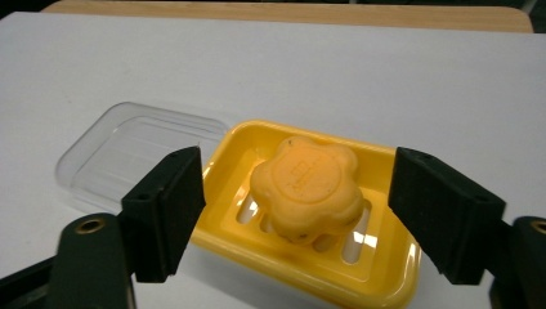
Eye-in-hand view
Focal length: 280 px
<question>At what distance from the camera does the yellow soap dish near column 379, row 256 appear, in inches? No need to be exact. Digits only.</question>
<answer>6</answer>
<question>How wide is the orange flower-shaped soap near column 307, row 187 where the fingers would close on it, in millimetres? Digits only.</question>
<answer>62</answer>
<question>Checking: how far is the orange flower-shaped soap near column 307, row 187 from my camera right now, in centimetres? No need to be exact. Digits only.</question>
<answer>15</answer>
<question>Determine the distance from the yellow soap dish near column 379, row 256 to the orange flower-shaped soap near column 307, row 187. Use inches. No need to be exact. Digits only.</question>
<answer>2</answer>
